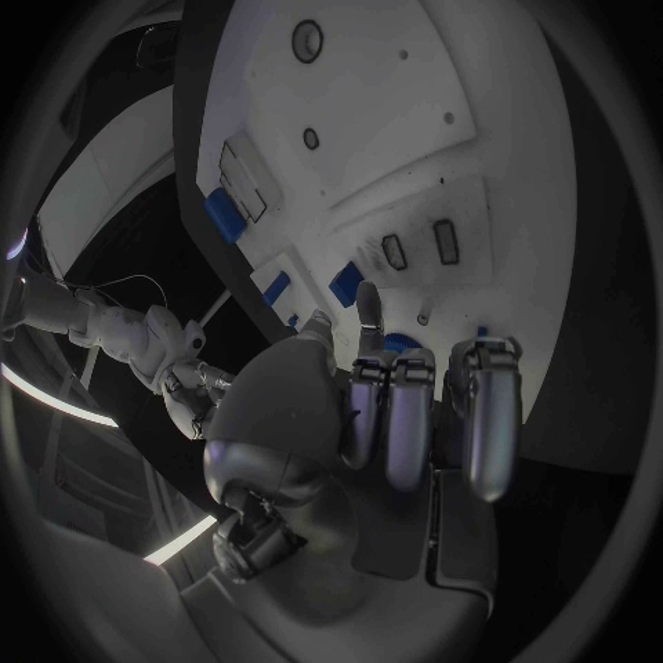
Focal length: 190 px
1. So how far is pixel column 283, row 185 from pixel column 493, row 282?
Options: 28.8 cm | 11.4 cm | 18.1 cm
18.1 cm
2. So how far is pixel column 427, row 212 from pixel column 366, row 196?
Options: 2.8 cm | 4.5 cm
4.5 cm
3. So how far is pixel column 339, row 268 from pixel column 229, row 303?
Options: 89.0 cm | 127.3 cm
127.3 cm
